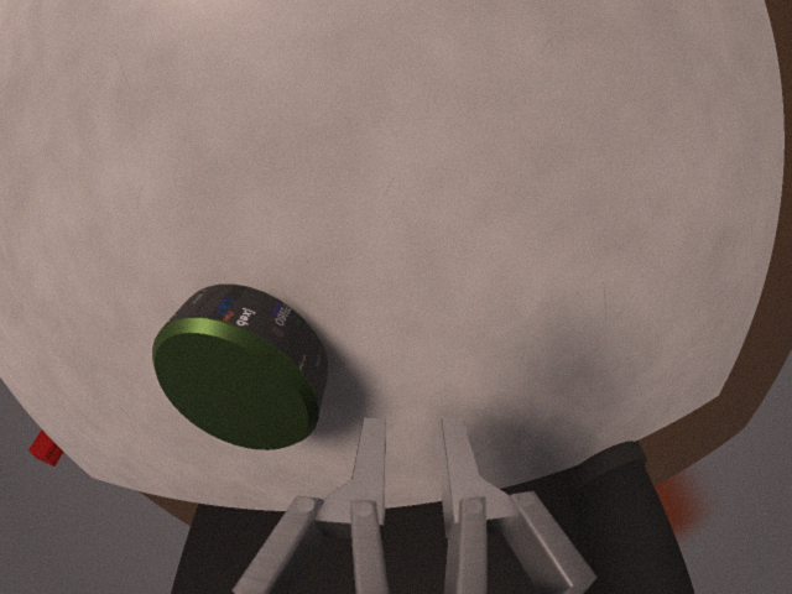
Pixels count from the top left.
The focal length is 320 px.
Question: How far are the fingers' ends from the can at 243,368? I need it in mm. Number only.
Answer: 68

Question: What translation, sideways and vertical only, points the jaws at point 453,125? I need it in mm.
Answer: right: 15 / up: 94

Question: I need to center on point 183,479. Shift left or right?
Answer: left

Question: How far do I need to slide sideways to line up with point 547,194? I need it in mm.
Answer: right: 55

Question: Ignoring left-right and up-down, how far ahead of the fingers along the approach axis is point 183,479? I need it in mm. Number only.
Answer: 53

